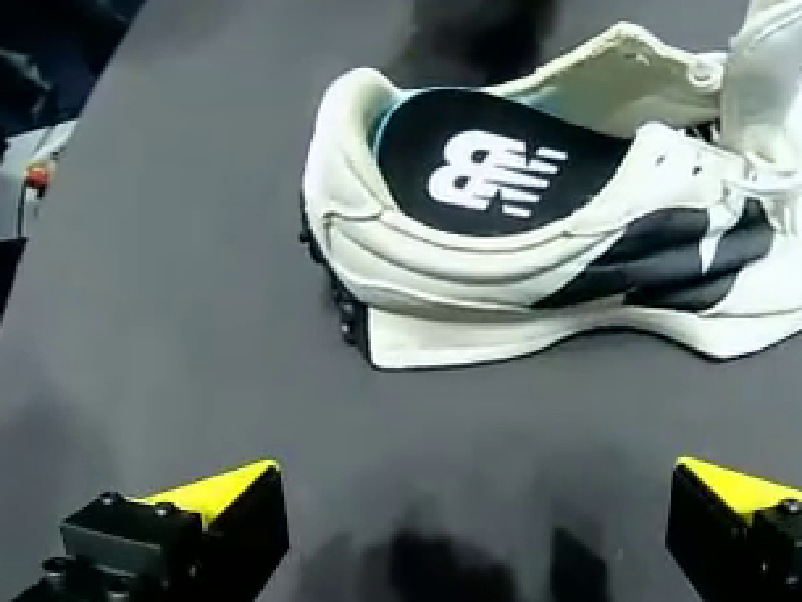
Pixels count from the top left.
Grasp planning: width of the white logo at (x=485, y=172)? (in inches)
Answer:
1.5 in.
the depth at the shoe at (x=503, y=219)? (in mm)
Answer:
198 mm.
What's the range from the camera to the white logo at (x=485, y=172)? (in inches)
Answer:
8.0 in.
